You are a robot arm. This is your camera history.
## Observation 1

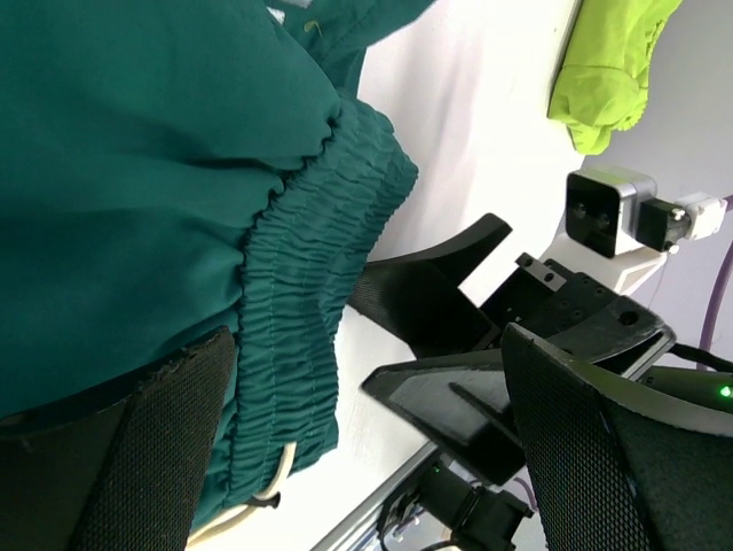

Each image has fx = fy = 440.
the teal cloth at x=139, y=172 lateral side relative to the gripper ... left
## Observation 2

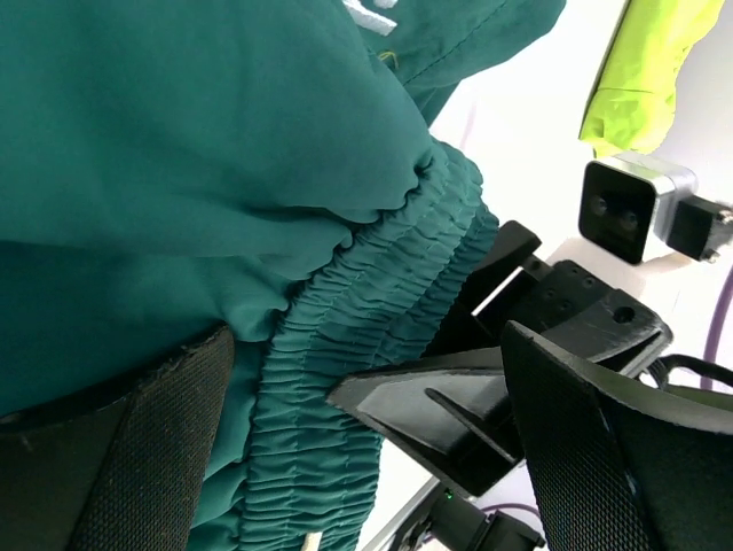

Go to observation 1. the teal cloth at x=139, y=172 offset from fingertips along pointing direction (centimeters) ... 1.0
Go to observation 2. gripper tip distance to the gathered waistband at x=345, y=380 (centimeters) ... 1.7
